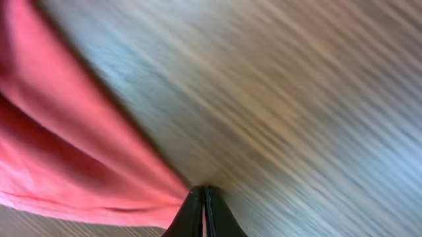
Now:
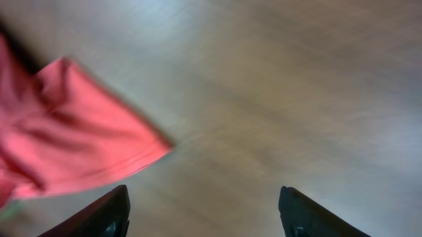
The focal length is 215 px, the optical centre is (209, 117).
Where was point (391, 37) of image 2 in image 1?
out of view
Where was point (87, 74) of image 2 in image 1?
[216, 55]
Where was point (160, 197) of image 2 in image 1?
out of view
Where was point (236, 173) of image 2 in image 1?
out of view
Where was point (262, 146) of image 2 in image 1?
out of view
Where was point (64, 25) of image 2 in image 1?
out of view
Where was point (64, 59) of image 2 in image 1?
out of view
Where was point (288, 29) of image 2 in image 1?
out of view
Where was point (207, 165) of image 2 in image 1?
out of view
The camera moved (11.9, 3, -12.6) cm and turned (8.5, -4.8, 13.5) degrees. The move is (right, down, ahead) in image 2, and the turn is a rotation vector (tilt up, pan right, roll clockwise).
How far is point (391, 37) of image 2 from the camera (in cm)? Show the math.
Same point in image 1: out of view, so can't triangulate
Depth by eye ≈ 12.9 cm
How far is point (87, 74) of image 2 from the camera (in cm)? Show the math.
Same point in image 1: (216, 55)
Lens distortion: small
Without the rotation = (216, 55) rotated by (-8.5, 4.8, -13.5) degrees = (223, 86)
Disparity in x = 223 - 87 = 136 px
Pixels from centre = 223 - 209 = 14 px
Depth = (focal length * move right - pixels from centre * move ahead) / disparity = (215 * 11.9 - 14 * (-12.6)) / 136 = (2558.5 - (-176.4)) / 136 = 2734.9 / 136 = 20.1 cm
